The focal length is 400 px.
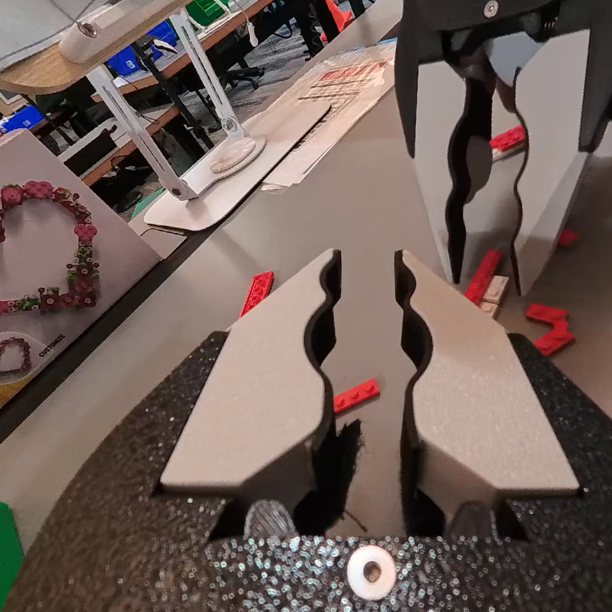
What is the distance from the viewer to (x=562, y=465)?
0.061 m

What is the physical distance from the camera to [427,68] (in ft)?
0.557

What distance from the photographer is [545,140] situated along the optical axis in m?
0.139

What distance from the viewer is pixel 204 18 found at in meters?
1.860

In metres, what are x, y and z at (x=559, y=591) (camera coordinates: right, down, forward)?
(0.031, 0.034, 0.045)

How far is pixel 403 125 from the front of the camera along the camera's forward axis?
0.606 ft

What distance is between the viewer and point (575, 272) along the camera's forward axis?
0.172m

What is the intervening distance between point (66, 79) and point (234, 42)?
173.6 centimetres

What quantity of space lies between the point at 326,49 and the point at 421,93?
0.573 meters

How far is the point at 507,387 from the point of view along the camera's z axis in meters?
0.076

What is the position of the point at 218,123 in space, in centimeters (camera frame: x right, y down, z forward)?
(-74.6, -167.4, 378.3)

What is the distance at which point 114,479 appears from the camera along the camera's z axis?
2.76 inches

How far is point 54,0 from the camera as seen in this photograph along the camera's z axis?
32.4 cm

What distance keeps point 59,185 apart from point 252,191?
0.513 feet

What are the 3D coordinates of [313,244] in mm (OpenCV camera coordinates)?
(9, -46, 300)
